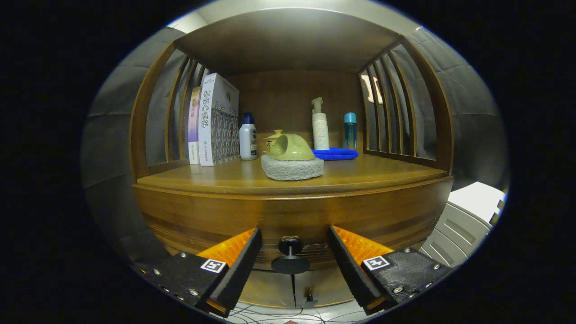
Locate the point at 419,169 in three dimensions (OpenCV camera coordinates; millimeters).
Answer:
(207, 4, 174)

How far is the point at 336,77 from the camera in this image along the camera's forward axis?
429mm

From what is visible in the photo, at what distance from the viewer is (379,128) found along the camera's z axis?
1.200 ft

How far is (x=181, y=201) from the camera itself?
0.452 feet

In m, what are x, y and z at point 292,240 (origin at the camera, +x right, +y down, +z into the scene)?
(0.000, 0.087, 0.137)

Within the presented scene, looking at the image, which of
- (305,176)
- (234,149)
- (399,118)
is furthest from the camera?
(234,149)

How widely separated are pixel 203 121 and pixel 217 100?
0.07 metres

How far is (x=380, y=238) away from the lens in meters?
0.15

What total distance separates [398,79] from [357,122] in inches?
9.89

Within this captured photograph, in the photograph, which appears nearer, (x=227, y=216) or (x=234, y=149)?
(x=227, y=216)

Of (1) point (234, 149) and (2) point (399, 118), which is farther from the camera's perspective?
(1) point (234, 149)

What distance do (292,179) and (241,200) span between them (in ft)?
0.21

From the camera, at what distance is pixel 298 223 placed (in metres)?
0.14

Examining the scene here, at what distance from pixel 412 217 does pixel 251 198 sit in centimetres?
21.6

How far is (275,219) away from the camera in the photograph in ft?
0.46

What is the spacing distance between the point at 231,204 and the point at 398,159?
355mm

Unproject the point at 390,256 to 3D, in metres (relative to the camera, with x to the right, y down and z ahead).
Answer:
(0.063, 0.066, 0.062)

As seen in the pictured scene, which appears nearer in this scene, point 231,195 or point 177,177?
point 231,195

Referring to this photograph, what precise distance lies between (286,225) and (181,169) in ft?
0.87

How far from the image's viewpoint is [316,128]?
1.285 feet

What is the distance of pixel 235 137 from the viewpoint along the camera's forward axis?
404mm

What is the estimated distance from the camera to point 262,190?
14.0cm

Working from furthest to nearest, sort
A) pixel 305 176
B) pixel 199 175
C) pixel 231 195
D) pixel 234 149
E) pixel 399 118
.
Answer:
pixel 234 149 → pixel 399 118 → pixel 199 175 → pixel 305 176 → pixel 231 195
